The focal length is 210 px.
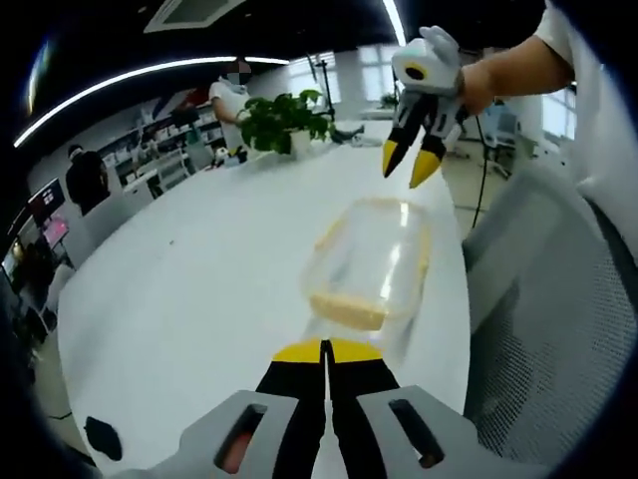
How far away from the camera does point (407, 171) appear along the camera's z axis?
55.8cm

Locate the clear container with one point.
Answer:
(369,262)

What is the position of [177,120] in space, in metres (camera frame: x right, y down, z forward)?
(-2.649, -2.172, 2.666)

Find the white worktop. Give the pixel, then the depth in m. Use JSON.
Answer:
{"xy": [199, 269], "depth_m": 0.324}

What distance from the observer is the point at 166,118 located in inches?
131.57

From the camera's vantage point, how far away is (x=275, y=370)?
72 mm

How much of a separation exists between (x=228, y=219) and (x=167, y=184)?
8.760 feet

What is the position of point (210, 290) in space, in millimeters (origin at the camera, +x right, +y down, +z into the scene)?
(-173, 77, 283)

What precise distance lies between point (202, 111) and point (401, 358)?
5946mm

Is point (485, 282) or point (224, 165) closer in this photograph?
point (485, 282)

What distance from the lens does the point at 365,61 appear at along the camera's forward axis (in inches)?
144.61

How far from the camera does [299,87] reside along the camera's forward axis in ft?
14.773

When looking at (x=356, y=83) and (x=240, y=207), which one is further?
(x=356, y=83)

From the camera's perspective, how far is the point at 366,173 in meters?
0.570

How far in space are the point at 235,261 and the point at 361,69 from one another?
18.257 feet

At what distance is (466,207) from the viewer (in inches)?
68.87

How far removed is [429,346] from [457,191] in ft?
7.963

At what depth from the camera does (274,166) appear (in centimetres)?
75.0

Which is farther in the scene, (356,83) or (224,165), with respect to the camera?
(356,83)
